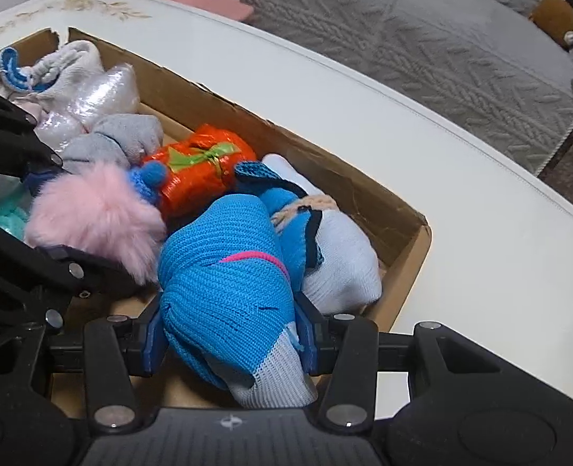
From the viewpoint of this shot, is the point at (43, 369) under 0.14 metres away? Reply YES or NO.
YES
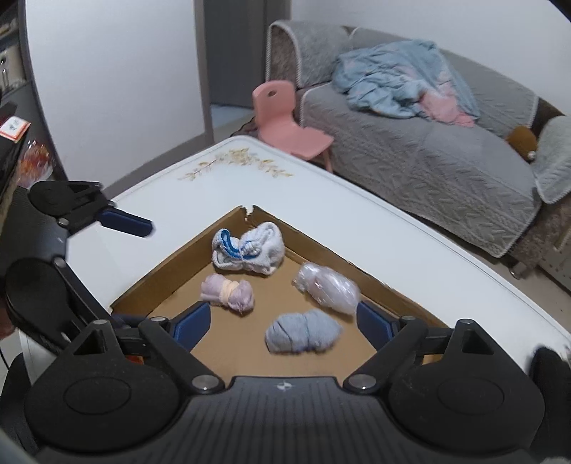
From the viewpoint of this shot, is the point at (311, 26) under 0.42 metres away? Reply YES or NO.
NO
